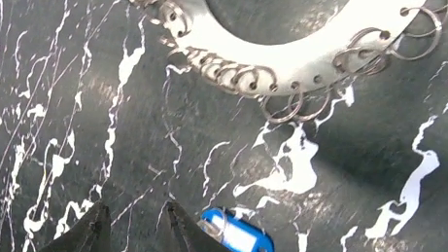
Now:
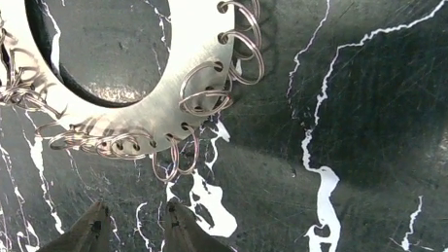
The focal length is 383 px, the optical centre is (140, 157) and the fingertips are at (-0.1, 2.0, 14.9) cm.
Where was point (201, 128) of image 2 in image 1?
[328, 87]
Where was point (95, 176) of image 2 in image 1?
[185, 103]
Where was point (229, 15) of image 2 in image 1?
out of view
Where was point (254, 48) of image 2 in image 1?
[439, 27]
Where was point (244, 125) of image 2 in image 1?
[373, 95]
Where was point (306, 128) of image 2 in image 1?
[432, 114]
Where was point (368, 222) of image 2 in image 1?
[445, 211]
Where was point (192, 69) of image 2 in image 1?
[361, 30]
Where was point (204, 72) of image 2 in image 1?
[367, 36]
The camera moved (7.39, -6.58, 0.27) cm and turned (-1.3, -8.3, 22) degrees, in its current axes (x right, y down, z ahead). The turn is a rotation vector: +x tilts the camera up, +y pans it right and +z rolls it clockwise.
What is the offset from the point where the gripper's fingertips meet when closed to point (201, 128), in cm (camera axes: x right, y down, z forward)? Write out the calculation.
In image 1: (328, 87)
Lens distortion: small
Without the rotation = (328, 87) rotated by (1.3, 8.3, -22) degrees = (356, -10)
Shift in x = 356 - 201 = 155 px
Pixels from centre = 356 - 140 = 216 px
Depth = (focal length * move right - pixels from centre * move ahead) / shift = (383 * 7.39 - 216 * 0.27) / 155 = (2830.37 - 58.32) / 155 = 2772.05 / 155 = 17.9 cm
Right of the camera = (x - centre x) * depth / focal length = (201 - 140) * 17.9 / 383 = 2.9 cm
Down from the camera = (y - centre y) * depth / focal length = (128 - 157) * 17.9 / 383 = -1.4 cm
Offset = (right, down, depth) - fingertips = (2.9, -1.4, 17.9) - (-0.1, 2.0, 14.9) = (3.0, -3.4, 3.0) cm
Between the fingers? no
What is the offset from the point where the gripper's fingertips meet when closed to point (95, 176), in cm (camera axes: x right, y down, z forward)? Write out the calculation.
In image 1: (185, 103)
Lens distortion: small
Without the rotation = (185, 103) rotated by (1.3, 8.3, -22) degrees = (215, 69)
Shift in x = 215 - 95 = 120 px
Pixels from centre = 215 - 140 = 75 px
Depth = (focal length * move right - pixels from centre * move ahead) / shift = (383 * 7.39 - 75 * 0.27) / 120 = (2830.37 - 20.25) / 120 = 2810.12 / 120 = 23.4 cm
Right of the camera = (x - centre x) * depth / focal length = (95 - 140) * 23.4 / 383 = -2.7 cm
Down from the camera = (y - centre y) * depth / focal length = (176 - 157) * 23.4 / 383 = 1.2 cm
Offset = (right, down, depth) - fingertips = (-2.7, 1.2, 23.4) - (-0.1, 2.0, 14.9) = (-2.6, -0.8, 8.5) cm
Between the fingers? no
